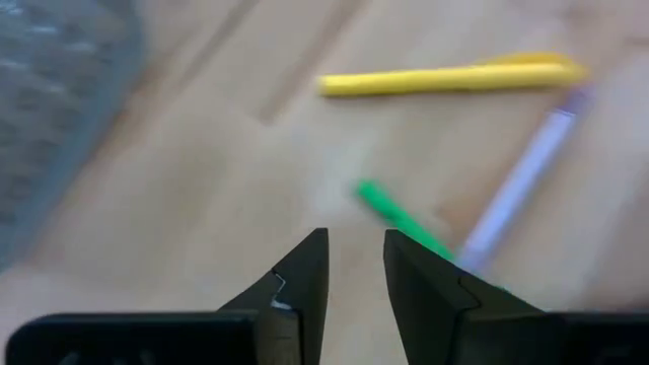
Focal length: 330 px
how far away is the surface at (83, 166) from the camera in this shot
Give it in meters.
Approximately 0.143 m.

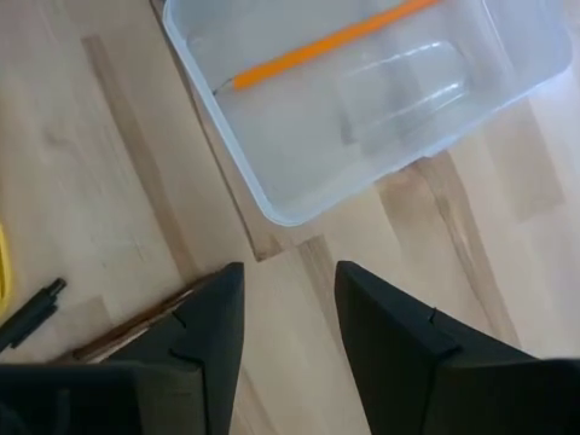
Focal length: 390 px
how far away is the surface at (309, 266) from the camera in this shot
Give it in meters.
Approximately 0.243 m.

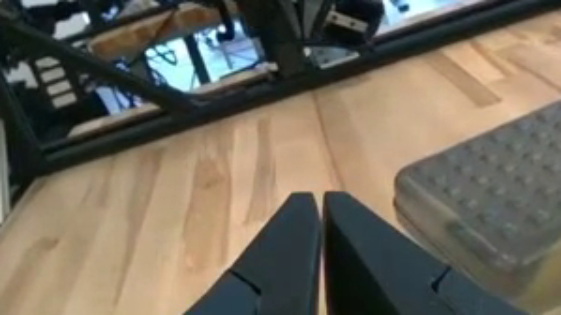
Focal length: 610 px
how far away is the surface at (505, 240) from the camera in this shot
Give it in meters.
Approximately 0.285 m.

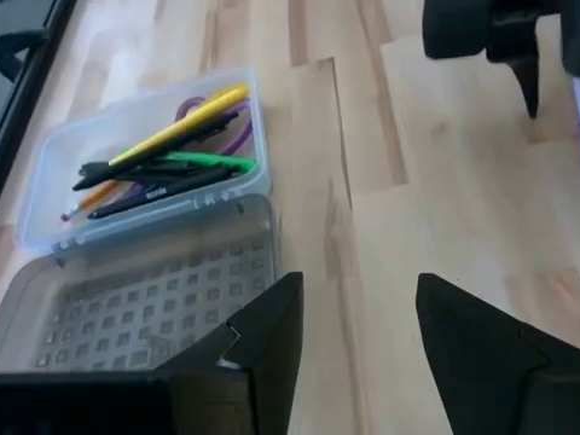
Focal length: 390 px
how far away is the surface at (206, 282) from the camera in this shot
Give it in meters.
Approximately 0.296 m.

